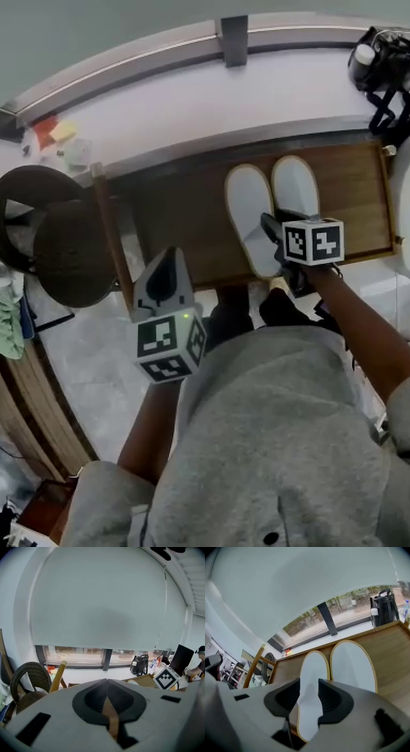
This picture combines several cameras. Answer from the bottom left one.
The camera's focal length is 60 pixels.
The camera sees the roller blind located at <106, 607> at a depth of 0.49 m.
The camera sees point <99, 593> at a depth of 0.42 m.
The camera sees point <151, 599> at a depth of 0.50 m.
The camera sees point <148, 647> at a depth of 0.80 m.
